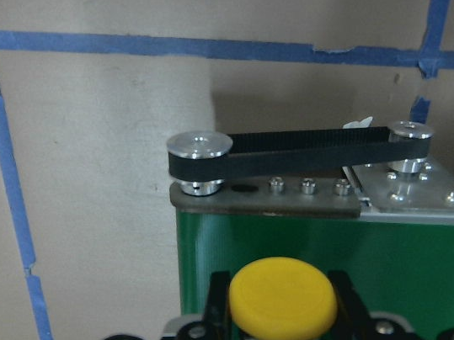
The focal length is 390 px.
Looking at this frame, how far are the fingertips from the yellow button at x=283, y=302? Answer: The gap is 2.8 centimetres.
